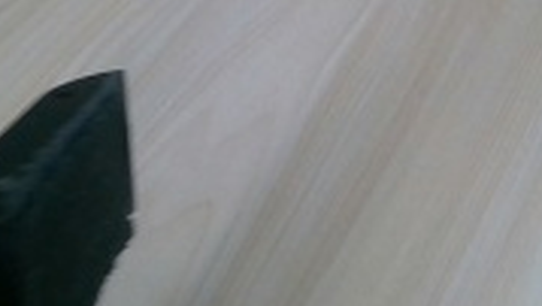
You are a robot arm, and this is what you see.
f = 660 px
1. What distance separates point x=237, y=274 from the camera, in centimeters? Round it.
24cm.
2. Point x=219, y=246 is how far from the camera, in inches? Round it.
10in.
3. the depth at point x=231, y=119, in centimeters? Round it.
26cm.
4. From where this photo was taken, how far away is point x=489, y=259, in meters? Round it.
0.24m.
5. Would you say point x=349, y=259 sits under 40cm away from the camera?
Yes.
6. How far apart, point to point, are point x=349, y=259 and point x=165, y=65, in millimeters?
106mm.
